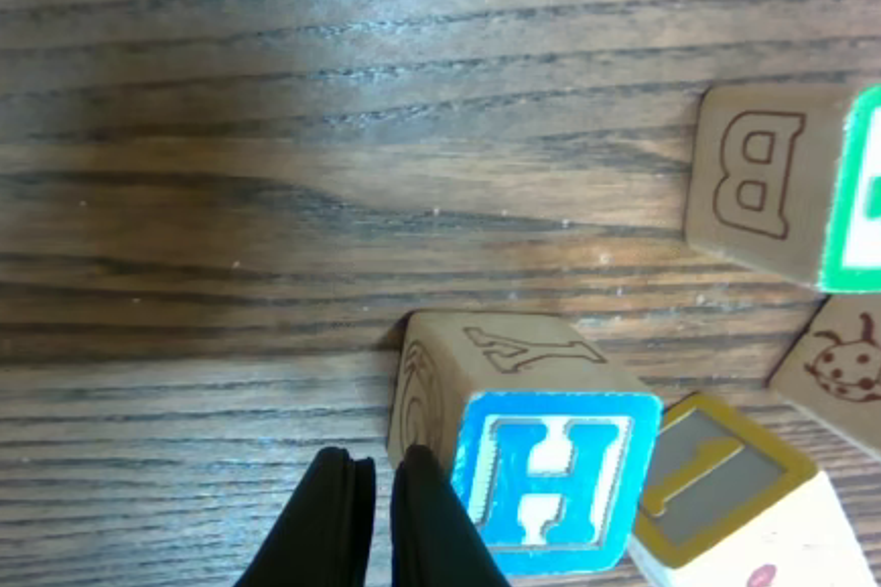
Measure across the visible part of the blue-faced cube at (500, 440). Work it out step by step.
Physical size ≈ 4.1 cm
Edges: (392, 421), (646, 467)
Size in the image = √((646 − 392)² + (467 − 421)²) = 258 px
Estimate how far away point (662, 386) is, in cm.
13.0
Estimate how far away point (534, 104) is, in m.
0.112
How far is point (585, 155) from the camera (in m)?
0.115
